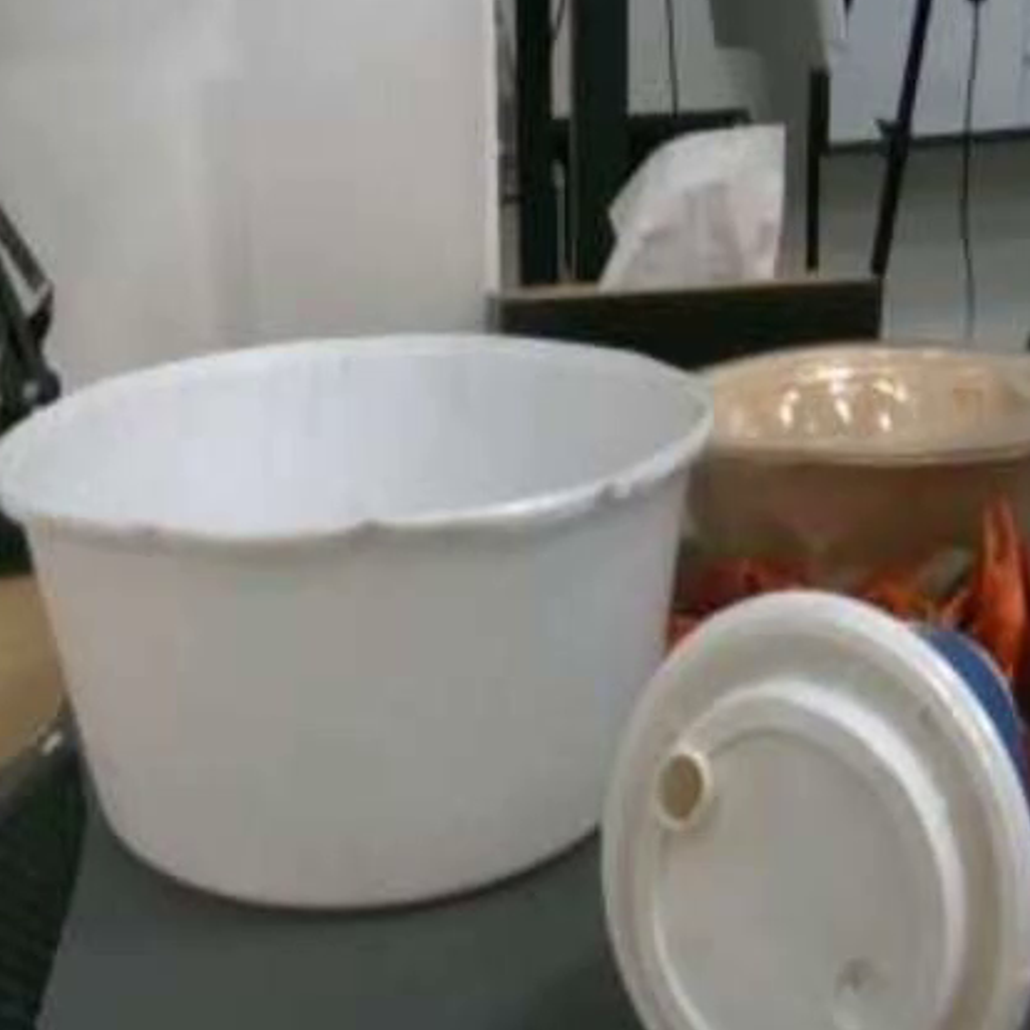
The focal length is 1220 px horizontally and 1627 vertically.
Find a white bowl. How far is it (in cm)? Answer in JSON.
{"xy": [354, 575], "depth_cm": 29.2}
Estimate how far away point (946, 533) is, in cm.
45.9
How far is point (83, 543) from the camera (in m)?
0.309
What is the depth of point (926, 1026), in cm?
21.9
